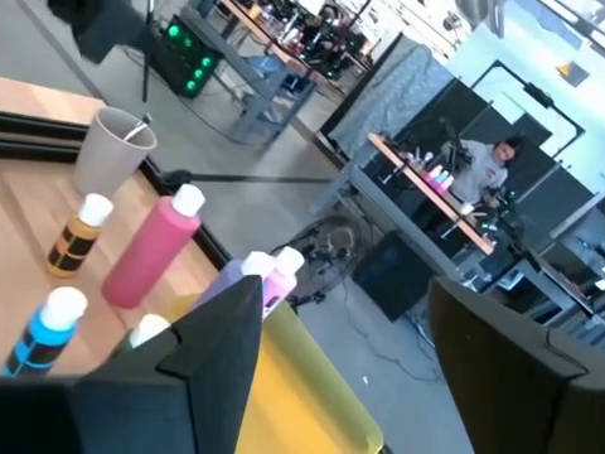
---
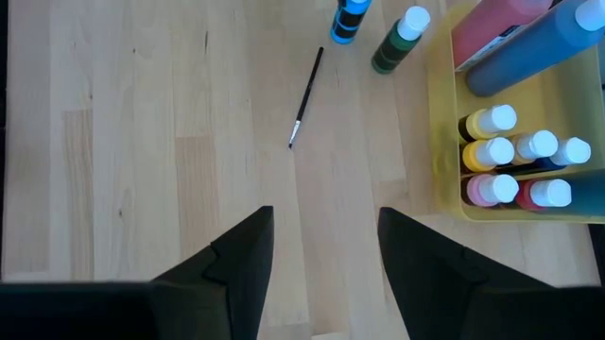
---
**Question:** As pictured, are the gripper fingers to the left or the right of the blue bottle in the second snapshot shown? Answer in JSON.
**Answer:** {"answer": "left"}

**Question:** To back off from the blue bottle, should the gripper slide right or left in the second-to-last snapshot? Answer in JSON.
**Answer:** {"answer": "right"}

